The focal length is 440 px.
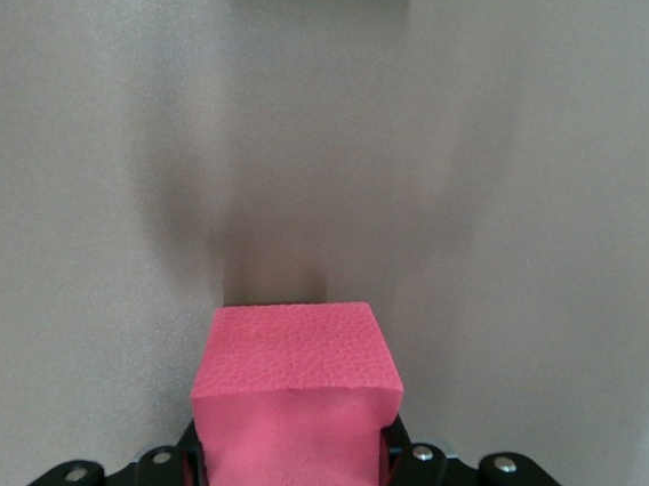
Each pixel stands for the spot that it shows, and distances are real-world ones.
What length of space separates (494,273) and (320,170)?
0.299 feet

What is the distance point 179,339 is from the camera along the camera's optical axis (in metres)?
0.181

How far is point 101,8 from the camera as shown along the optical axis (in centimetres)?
14.5

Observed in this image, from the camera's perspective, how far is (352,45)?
0.160 m

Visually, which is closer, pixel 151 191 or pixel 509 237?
pixel 151 191

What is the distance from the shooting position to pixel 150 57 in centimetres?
15.1

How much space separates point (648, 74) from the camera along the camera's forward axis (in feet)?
0.593

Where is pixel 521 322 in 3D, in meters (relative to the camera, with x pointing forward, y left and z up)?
(0.206, -0.093, -0.037)

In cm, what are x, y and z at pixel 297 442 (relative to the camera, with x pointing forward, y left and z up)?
(11.8, 0.7, -5.4)

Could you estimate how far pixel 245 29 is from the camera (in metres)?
0.154

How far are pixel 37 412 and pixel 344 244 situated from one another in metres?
0.143

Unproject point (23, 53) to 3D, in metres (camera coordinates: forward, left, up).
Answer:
(0.145, 0.098, 0.062)

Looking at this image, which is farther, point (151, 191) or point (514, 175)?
point (514, 175)

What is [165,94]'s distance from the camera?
15.5 centimetres

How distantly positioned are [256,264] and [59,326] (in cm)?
8.0

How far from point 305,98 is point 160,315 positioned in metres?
0.102

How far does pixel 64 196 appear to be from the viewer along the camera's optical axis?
15.9 cm

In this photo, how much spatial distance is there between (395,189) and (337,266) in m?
0.039

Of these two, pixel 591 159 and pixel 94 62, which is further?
pixel 591 159

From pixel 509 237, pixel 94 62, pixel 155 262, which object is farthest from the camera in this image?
pixel 509 237

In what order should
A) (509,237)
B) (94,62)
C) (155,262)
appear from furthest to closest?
(509,237) → (155,262) → (94,62)

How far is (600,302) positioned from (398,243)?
0.109 m

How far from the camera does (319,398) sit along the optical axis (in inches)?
4.55
